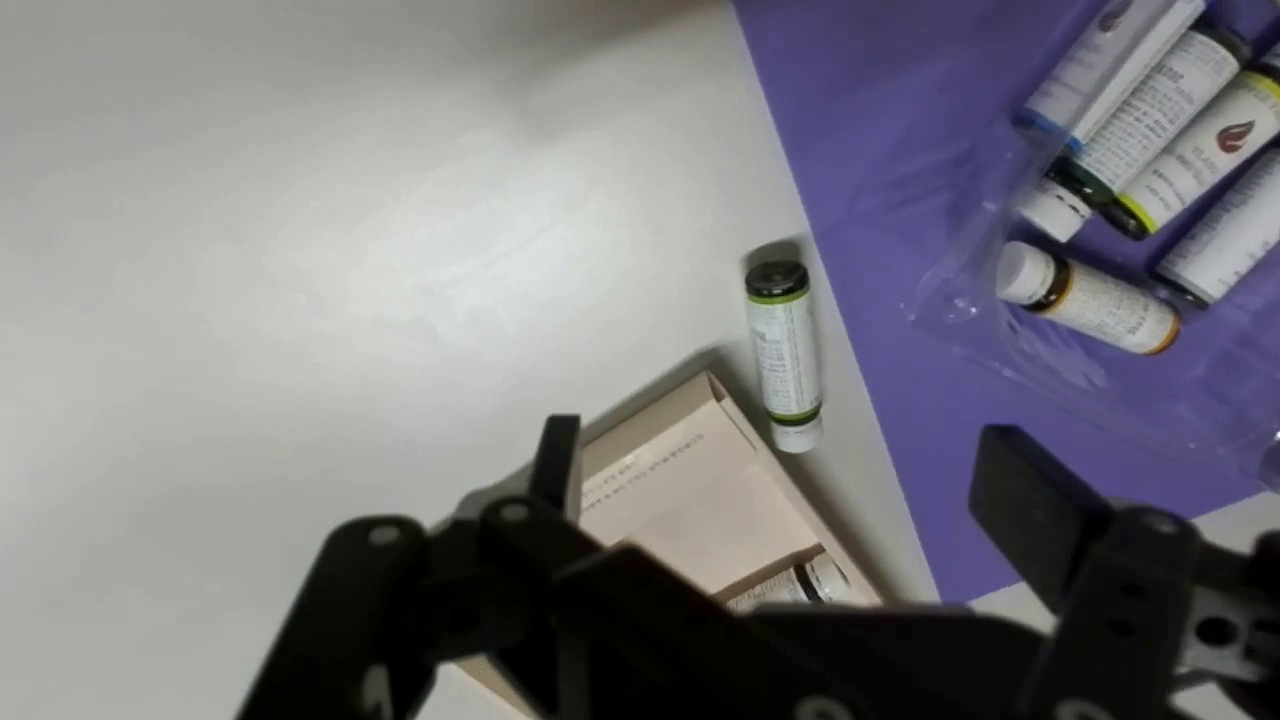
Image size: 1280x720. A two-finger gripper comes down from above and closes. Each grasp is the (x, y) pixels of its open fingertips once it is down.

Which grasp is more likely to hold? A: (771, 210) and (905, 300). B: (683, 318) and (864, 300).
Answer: B

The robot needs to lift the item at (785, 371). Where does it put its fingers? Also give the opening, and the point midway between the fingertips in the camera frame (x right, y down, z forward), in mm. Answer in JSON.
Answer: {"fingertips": [[704, 317], [845, 381]], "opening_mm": 70, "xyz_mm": [54, -5, 299]}

